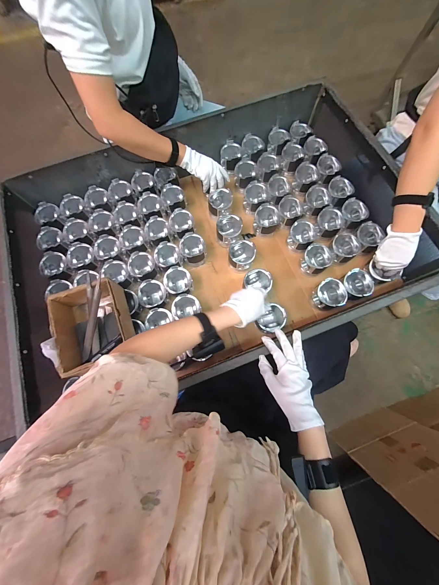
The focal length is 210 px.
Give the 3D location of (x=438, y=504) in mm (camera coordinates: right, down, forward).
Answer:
(577, 559, 560)

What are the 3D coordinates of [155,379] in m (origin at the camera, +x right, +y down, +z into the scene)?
(-0.090, 0.124, 0.300)

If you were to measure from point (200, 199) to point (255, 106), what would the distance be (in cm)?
33.9

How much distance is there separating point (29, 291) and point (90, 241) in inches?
9.05

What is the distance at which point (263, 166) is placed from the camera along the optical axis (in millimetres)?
765

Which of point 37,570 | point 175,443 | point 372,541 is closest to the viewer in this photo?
point 37,570

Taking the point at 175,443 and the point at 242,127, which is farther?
the point at 242,127

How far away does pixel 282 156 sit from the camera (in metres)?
0.752

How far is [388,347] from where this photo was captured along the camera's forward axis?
3.501 feet

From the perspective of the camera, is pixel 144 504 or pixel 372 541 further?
pixel 372 541

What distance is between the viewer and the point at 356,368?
1047mm

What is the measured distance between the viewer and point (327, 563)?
19.7cm

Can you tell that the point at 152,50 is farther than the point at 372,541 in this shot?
No

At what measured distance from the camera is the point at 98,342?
1.792 feet

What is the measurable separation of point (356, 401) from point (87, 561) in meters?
1.199

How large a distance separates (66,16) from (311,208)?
2.310ft

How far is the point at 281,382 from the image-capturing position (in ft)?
1.352

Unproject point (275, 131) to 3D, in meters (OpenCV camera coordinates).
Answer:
(0.206, -0.590, 0.781)

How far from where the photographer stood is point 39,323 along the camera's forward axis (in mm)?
558

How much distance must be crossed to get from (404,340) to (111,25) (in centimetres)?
156.4

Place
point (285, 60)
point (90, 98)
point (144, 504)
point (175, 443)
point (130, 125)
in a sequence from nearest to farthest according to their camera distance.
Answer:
point (144, 504) < point (175, 443) < point (90, 98) < point (130, 125) < point (285, 60)

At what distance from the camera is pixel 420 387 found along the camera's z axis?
101.4 cm

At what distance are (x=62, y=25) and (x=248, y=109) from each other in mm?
502
